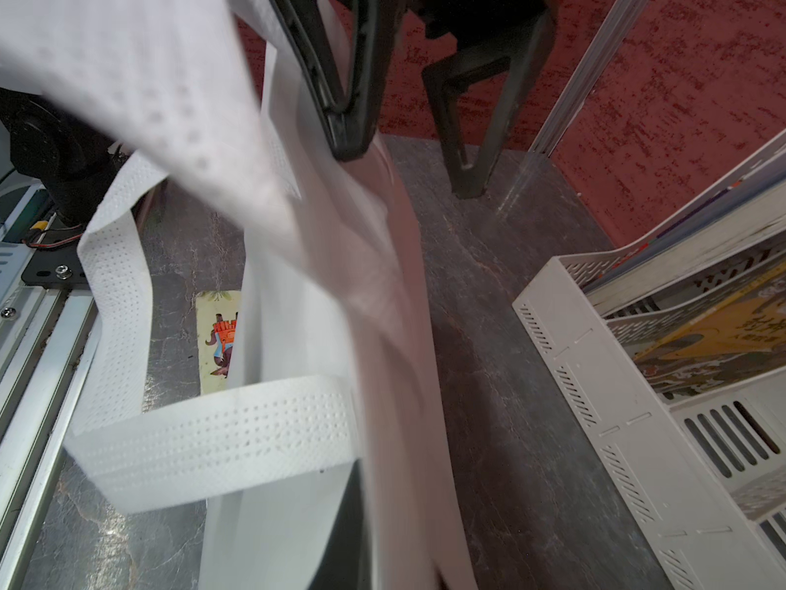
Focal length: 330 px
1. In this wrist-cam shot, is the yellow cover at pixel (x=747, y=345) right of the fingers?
Yes
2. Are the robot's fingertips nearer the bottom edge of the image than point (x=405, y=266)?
Yes.
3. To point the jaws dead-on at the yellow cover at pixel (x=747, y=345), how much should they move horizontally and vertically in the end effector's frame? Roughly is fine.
To line the gripper up with the yellow cover at pixel (x=747, y=345) in its own frame, it should move 345 mm to the right and 92 mm down.
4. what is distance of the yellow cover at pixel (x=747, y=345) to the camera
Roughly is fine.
The distance between the lens and the yellow cover at pixel (x=747, y=345) is 306 mm.
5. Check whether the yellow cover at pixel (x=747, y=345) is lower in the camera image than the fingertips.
No.
